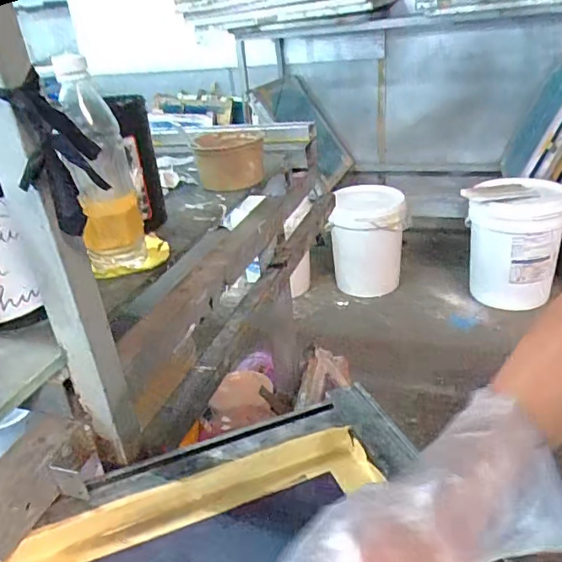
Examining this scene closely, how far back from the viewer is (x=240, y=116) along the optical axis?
2.57 m

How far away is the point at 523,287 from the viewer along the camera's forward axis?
1987mm

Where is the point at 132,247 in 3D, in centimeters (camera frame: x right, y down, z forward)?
(-15.9, -3.5, 55.3)

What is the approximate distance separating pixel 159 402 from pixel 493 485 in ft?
1.11

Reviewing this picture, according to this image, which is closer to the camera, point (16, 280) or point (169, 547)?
point (169, 547)

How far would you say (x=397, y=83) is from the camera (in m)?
2.56

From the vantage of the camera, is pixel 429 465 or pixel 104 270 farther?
pixel 104 270

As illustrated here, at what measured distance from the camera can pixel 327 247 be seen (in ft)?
6.75

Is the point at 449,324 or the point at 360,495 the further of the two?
the point at 449,324

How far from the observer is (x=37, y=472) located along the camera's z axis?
403 millimetres

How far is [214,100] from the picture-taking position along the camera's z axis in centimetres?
275.8

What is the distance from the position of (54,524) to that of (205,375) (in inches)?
8.78

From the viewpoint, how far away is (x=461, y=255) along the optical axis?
2.56 metres

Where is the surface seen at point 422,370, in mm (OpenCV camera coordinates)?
(543, 346, 1997)

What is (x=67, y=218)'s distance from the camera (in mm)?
345

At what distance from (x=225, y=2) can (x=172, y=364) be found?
1.67m

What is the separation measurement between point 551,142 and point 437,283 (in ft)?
2.30

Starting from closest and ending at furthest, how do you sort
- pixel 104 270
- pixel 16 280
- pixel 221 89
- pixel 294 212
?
pixel 16 280
pixel 104 270
pixel 294 212
pixel 221 89

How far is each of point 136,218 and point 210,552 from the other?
33.3 cm

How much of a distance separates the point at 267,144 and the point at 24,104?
701mm

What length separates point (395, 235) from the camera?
6.575 feet

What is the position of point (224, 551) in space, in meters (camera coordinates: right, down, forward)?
(-0.044, 0.212, 0.407)

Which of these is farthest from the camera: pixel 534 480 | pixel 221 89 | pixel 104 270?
pixel 221 89
